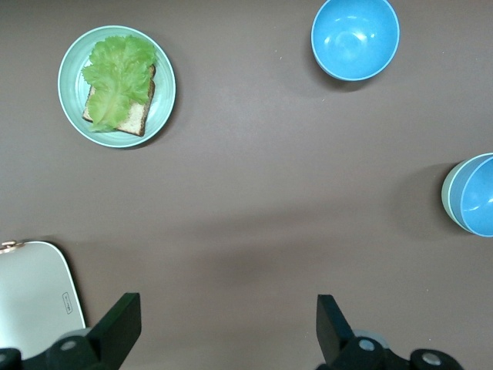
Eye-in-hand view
(1) After mirroring the image top-to-bottom, is the identical blue bowl at (x=464, y=176) on the left or right side?
Solution: right
(2) Would a gripper starting at the left edge of the image have less or more risk of hitting the identical blue bowl at (x=464, y=176) than one at the right edge?
Solution: less
(3) If a marble started at the green plate at (x=72, y=85) and rolled straight toward the right edge of the photo, would it cross the photo's centre line?
Solution: yes
